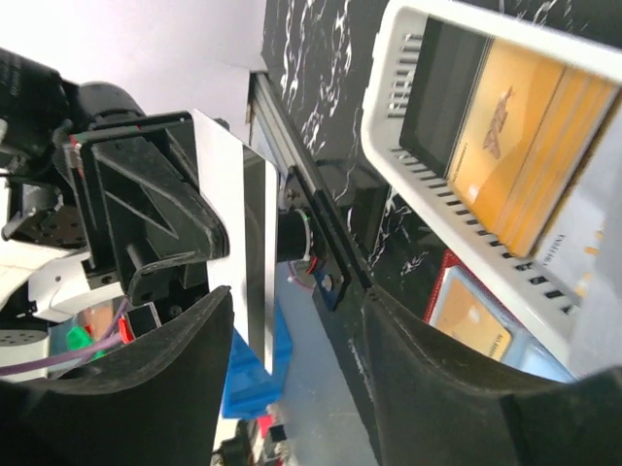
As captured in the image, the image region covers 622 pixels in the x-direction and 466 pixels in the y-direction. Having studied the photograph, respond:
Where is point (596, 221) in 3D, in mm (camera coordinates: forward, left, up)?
(174, -117, 5)

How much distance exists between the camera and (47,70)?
0.235 meters

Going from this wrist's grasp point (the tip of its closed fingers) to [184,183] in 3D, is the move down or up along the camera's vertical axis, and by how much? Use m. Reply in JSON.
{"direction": "up", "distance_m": 0.041}

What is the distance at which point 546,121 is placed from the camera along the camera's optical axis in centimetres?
18.5

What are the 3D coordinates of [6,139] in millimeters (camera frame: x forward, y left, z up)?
(228, 169, 52)

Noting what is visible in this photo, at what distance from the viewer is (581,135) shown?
172 mm

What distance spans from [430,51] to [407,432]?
243 mm

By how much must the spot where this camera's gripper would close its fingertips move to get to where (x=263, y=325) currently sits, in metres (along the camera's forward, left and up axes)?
(-0.004, 0.012, -0.011)

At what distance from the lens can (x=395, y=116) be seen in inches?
11.38

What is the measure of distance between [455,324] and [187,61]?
56.3 cm

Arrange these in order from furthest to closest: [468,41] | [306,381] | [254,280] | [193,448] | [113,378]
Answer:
[306,381], [468,41], [254,280], [193,448], [113,378]

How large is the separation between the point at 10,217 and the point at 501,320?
0.343 m

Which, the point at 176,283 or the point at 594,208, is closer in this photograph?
the point at 594,208

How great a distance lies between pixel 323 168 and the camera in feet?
1.585

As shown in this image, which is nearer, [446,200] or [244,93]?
[446,200]

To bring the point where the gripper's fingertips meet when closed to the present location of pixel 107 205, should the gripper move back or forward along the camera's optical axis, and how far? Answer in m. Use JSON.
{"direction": "forward", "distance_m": 0.047}

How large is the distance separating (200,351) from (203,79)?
65.5 cm

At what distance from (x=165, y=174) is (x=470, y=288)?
19.3 cm

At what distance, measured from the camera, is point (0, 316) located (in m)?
0.436

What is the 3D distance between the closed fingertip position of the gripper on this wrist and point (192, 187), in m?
0.060

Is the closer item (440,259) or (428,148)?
(428,148)

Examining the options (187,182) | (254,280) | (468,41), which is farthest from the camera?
(468,41)

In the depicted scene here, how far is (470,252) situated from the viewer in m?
0.216

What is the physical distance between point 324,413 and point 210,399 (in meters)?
0.510

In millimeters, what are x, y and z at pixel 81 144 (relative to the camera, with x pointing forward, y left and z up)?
(179, 99, 38)

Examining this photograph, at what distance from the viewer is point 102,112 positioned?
252 millimetres

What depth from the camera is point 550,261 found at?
0.196 metres
